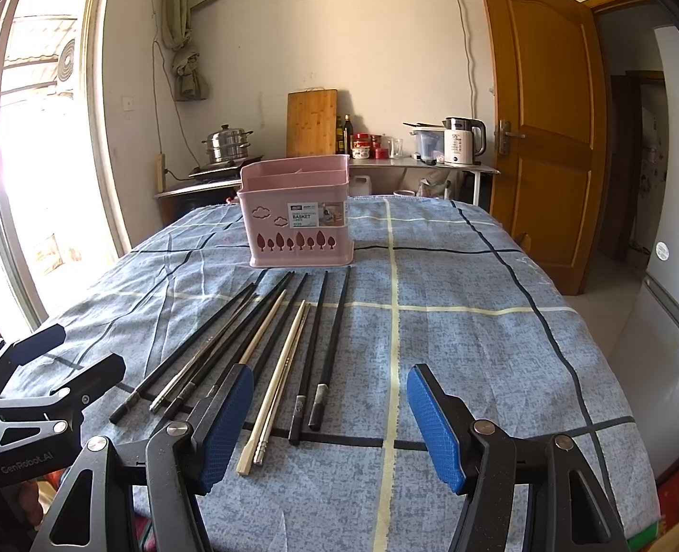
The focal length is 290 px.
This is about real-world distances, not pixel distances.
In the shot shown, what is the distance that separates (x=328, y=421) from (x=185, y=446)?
0.449 feet

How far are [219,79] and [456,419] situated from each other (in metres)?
2.15

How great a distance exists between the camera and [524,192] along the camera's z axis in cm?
129.3

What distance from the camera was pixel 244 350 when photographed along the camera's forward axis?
0.25m

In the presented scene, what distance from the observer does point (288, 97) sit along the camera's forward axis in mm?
1549

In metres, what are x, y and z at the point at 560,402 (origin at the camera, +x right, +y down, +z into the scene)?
(0.173, 0.093, 0.164)

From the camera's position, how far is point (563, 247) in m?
1.39

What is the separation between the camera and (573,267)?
4.647 ft

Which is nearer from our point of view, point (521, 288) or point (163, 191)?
point (521, 288)

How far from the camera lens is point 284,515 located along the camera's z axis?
0.12 metres

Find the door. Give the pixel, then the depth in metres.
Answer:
(550, 119), 1.071 metres

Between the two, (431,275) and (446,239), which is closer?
(431,275)

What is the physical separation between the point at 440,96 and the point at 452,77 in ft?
0.52

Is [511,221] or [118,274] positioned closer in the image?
[118,274]

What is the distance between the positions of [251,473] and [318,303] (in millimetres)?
189

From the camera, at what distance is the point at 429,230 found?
1.633 ft

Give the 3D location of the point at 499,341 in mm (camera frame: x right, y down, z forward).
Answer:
(150, 59, 241)

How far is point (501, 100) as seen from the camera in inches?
43.30
